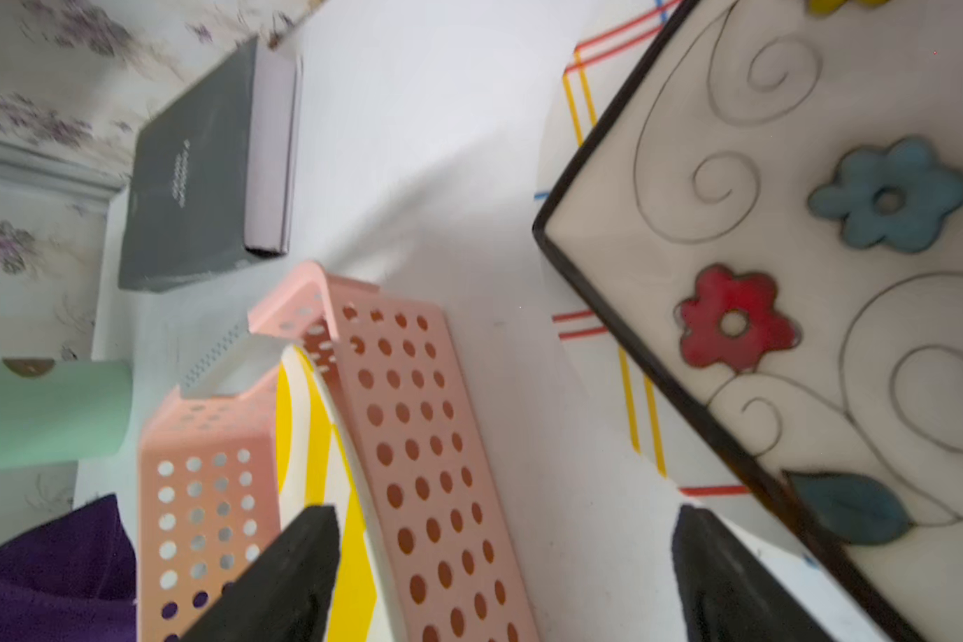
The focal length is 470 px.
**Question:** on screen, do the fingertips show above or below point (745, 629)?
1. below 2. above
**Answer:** 2

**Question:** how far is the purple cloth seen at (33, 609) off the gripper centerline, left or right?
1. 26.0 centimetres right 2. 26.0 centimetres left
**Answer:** 2

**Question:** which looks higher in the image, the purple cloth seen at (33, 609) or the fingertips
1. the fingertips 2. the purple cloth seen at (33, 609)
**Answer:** 1

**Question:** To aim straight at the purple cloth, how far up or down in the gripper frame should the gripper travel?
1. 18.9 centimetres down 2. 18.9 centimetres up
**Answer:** 1

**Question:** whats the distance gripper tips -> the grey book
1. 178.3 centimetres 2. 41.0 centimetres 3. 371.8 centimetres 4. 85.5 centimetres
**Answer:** 2

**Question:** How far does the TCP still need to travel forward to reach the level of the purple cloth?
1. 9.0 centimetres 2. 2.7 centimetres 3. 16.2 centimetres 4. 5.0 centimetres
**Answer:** 1

